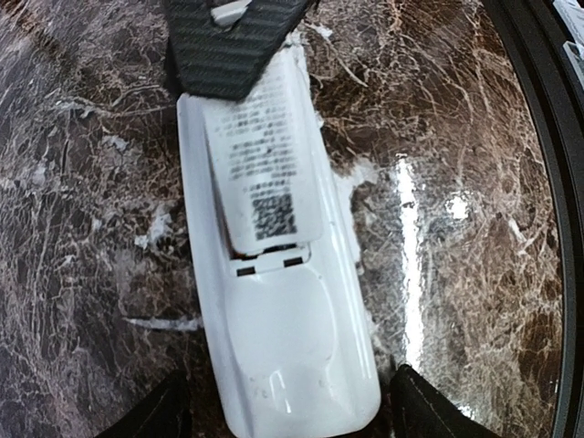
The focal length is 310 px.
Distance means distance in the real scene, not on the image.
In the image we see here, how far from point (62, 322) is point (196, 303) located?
0.066m

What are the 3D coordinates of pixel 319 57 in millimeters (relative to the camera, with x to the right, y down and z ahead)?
(16, -72, 125)

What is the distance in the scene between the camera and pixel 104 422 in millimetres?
96

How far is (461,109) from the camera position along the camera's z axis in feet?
0.380

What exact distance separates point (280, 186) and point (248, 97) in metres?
0.022

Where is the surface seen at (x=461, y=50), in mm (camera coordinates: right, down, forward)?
(88, -85, 123)

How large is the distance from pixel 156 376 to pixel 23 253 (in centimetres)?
9.1

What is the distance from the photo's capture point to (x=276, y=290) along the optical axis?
3.28 inches

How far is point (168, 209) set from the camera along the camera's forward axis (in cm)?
11.4

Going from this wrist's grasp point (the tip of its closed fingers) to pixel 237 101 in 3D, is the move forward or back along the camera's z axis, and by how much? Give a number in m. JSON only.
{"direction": "back", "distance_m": 0.024}

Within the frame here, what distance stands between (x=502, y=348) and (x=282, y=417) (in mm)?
86

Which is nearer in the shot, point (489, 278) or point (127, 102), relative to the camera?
point (489, 278)

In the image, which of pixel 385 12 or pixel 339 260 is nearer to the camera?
pixel 339 260

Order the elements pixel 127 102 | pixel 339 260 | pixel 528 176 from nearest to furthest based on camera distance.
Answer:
1. pixel 339 260
2. pixel 528 176
3. pixel 127 102

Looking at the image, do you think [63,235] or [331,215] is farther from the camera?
[63,235]

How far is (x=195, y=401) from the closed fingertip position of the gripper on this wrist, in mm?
37

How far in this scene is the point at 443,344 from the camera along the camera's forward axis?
9.6 cm

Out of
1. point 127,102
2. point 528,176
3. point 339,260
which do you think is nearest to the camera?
point 339,260

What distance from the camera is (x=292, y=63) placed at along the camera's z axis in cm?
6.5

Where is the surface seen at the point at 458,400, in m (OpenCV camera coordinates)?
(0.065, 0.067, 0.091)

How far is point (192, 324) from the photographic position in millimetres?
104

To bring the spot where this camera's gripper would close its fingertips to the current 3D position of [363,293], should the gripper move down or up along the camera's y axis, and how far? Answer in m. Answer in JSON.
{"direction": "up", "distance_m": 0.029}

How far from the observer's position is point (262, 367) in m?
0.080

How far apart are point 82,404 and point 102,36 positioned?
0.194 m

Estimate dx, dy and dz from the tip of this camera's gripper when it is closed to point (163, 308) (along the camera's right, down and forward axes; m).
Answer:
(-0.046, -0.022, 0.013)

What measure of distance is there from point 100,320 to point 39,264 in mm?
45

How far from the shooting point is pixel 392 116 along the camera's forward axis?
0.117 m
